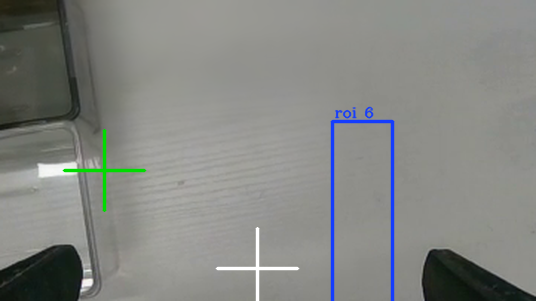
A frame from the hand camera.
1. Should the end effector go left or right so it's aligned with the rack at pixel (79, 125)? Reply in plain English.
Compared with the jaws, the rack at pixel (79, 125) is off to the left.
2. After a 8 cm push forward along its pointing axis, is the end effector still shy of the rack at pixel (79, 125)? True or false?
True
